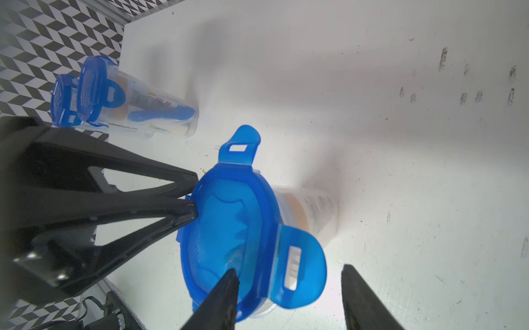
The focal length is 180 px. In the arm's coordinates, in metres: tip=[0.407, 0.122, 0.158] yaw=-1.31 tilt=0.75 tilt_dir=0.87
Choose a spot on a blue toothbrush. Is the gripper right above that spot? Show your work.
Blue toothbrush: pixel (160, 115)
Going straight down, the gripper lands at: (282, 276)
Offset right in the image ≈ -0.269 m
Offset up in the image ≈ 0.165 m
Image right, in the arm's axes = (cos(yaw), sin(yaw)) = (cos(-1.31), sin(-1.31)) = (0.258, -0.966)
Image up, in the arm's axes = (-sin(yaw), cos(yaw)) = (0.966, 0.258)
Move = offset right * image right + offset up * image up = -0.269 * (0.258, -0.966) + 0.165 * (0.966, 0.258) = (0.090, 0.302) m
Target = tip + move = (0.407, 0.122) + (0.090, 0.302) = (0.497, 0.424) m
Distance to move = sqrt(0.090^2 + 0.302^2) = 0.315 m
Lined up (within 0.02 m)? 0.315 >= 0.02, so no
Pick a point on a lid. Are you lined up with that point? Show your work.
Lid: pixel (229, 228)
Going straight down, the gripper lands at: (282, 276)
Offset right in the image ≈ -0.038 m
Offset up in the image ≈ 0.020 m
Image right, in the arm's axes = (cos(yaw), sin(yaw)) = (cos(-1.31), sin(-1.31)) = (0.258, -0.966)
Image up, in the arm's axes = (-sin(yaw), cos(yaw)) = (0.966, 0.258)
Move = offset right * image right + offset up * image up = -0.038 * (0.258, -0.966) + 0.020 * (0.966, 0.258) = (0.010, 0.042) m
Target = tip + move = (0.407, 0.122) + (0.010, 0.042) = (0.417, 0.164) m
Distance to move = sqrt(0.010^2 + 0.042^2) = 0.043 m
Lined up (within 0.02 m)? 0.043 >= 0.02, so no
